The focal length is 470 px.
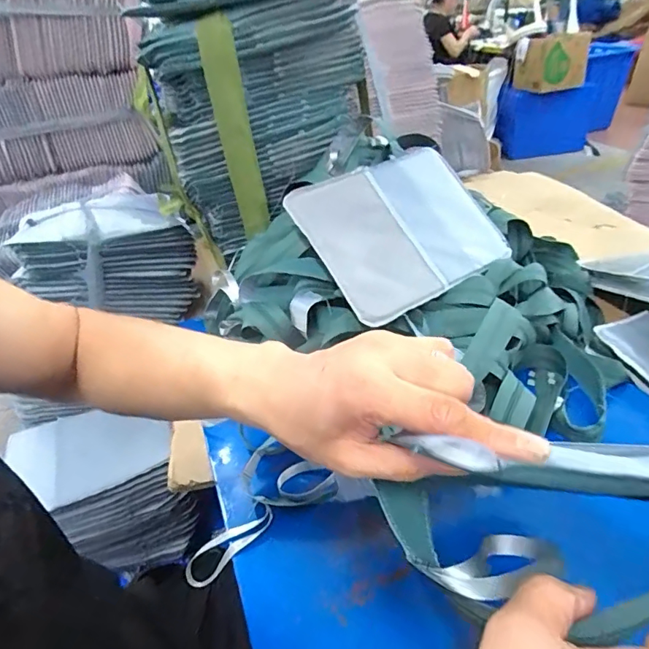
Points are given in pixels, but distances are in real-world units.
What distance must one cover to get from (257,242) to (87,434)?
42.0 centimetres

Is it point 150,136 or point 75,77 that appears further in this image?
point 150,136

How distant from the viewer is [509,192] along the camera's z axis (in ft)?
4.30

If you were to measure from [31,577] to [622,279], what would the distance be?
2.769ft

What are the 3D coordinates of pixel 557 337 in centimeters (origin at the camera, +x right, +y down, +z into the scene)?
(33.2, 1.9, 67.3)

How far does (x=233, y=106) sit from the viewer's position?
654mm

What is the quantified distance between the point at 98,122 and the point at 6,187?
0.920 feet

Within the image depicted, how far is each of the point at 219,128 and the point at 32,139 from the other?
2.470 ft

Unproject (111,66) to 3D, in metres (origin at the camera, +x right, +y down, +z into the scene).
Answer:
(-0.511, -0.619, 1.108)

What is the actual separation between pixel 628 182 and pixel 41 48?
214.3cm

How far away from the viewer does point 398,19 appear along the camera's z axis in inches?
42.22

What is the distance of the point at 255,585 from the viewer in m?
0.46

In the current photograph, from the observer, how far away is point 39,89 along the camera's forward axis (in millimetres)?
1092

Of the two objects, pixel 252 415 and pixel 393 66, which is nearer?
pixel 252 415

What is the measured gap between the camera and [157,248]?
83.9 cm

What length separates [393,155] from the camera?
0.72 metres

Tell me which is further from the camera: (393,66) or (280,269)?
(393,66)

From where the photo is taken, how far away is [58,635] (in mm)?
247

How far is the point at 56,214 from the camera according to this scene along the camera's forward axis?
32.62 inches

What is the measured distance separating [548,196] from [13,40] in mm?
1342

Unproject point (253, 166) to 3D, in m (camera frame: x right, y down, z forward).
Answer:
(-0.106, -0.235, 0.691)

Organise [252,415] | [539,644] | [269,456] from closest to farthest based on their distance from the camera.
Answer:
[539,644] → [252,415] → [269,456]

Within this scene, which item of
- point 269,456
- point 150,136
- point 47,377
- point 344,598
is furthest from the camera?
point 150,136
